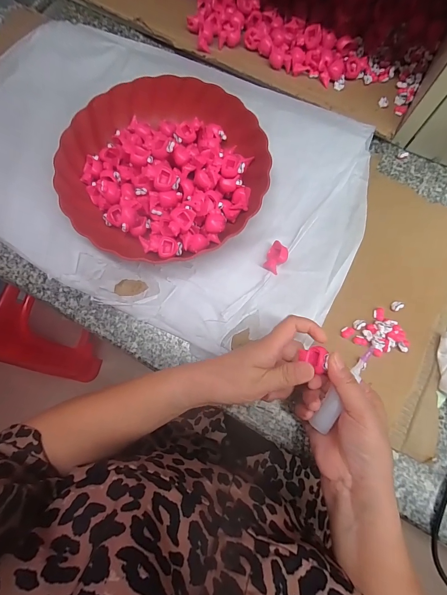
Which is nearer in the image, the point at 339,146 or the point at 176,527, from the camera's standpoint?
the point at 176,527

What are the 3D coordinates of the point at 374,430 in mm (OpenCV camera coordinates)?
(124, 109, 249)

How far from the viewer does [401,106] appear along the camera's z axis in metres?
0.418

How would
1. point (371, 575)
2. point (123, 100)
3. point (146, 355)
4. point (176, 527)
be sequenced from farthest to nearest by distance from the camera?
point (123, 100)
point (146, 355)
point (371, 575)
point (176, 527)

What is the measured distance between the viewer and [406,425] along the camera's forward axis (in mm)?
331

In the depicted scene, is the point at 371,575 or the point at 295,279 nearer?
the point at 371,575

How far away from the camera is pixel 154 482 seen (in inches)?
8.77

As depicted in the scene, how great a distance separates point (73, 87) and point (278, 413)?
1.690 feet

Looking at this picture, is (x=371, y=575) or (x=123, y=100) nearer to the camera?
(x=371, y=575)

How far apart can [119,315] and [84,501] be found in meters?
0.195

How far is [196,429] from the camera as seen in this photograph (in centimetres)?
44.6

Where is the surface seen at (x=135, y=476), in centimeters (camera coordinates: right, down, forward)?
(-6.4, 13.1, 22.3)

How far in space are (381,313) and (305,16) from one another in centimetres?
43.0

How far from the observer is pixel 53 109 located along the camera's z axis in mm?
423

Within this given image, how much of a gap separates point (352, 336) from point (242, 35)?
1.462 ft

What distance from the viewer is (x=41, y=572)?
0.163 metres

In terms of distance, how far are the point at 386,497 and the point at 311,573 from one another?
0.271 ft

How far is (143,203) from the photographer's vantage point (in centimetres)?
35.1

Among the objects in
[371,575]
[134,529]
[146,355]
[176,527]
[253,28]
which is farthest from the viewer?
[253,28]

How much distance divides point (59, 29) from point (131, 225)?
0.362m

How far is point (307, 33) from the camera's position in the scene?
409 mm

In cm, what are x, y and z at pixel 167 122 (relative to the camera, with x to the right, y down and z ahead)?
(-7.2, -22.7, 39.4)

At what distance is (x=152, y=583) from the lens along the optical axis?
153mm
